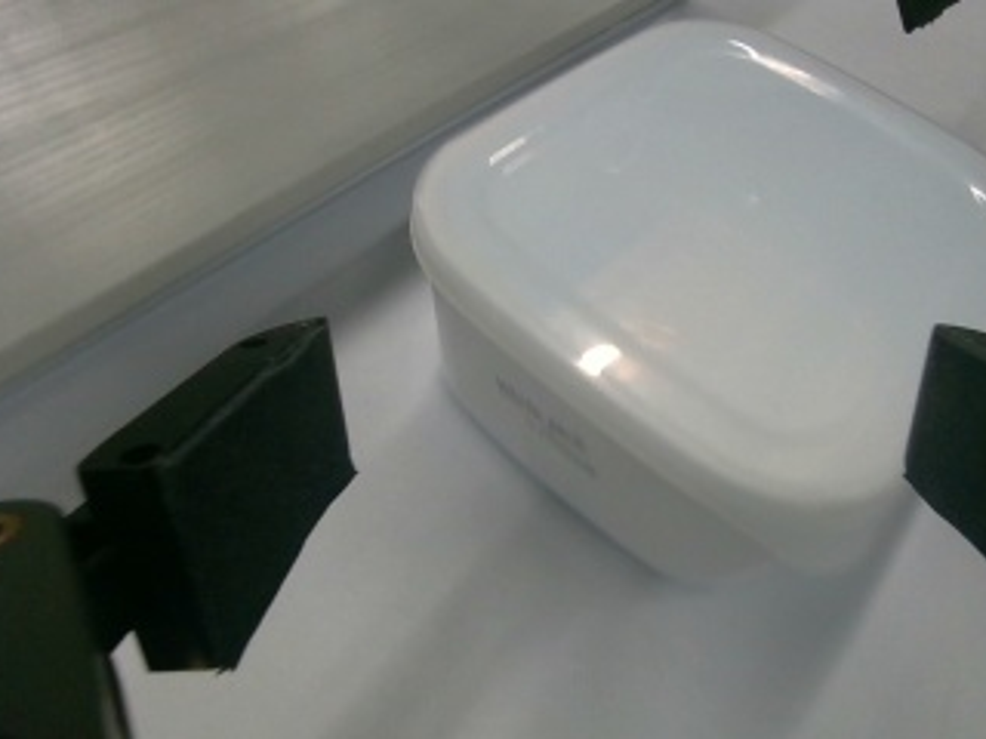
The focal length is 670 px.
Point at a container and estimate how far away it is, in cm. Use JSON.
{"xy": [707, 229], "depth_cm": 13.8}
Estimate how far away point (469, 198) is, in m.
0.13
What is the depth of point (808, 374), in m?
0.12
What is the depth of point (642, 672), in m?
0.15
